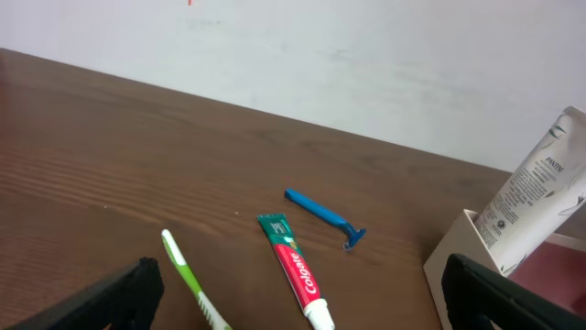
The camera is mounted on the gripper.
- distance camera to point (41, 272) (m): 0.237
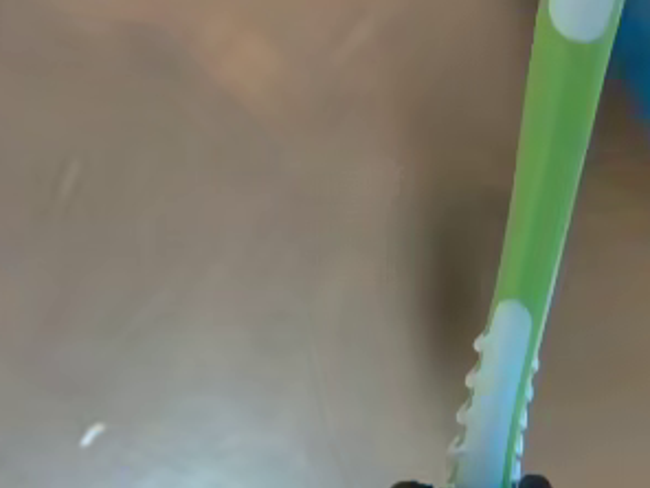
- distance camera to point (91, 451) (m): 0.239
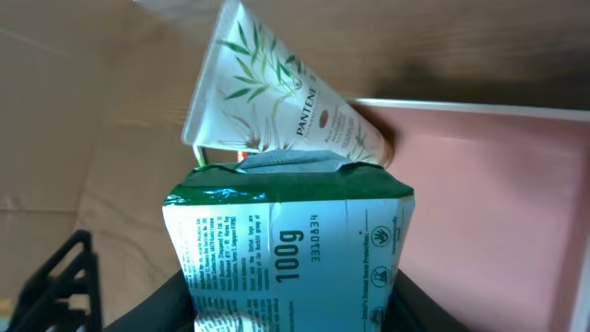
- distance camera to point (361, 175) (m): 0.071
